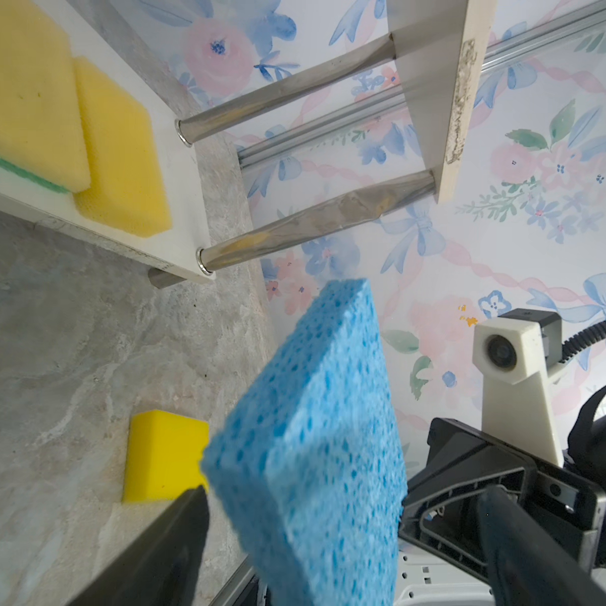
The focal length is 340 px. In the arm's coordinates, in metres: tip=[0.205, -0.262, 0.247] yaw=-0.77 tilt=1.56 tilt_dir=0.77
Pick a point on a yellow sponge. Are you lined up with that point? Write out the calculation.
Yellow sponge: pixel (123, 200)
Where the gripper would land if lowered vertically: left of the picture
Offset right in the picture ≈ -0.089 m, after correcting for the viewing angle (in raw pixels, the point is right of the landing spot)
Offset up in the picture ≈ 0.204 m
Picture right, in the arm's axes = (cos(yaw), sin(yaw)) = (cos(-0.77), sin(-0.77)) = (0.718, -0.696)
Picture up, in the arm's axes = (-sin(yaw), cos(yaw)) = (0.696, 0.718)
Move = offset right × picture right + offset up × picture up = -0.089 × (0.718, -0.696) + 0.204 × (0.696, 0.718) = (0.078, 0.208) m
Goal = tip + move = (0.205, -0.262) + (0.078, 0.208) = (0.283, -0.054) m
Length of the move = √(0.078² + 0.208²) = 0.222 m
Lined up (within 0.02 m)? 0.222 ≥ 0.02, so no
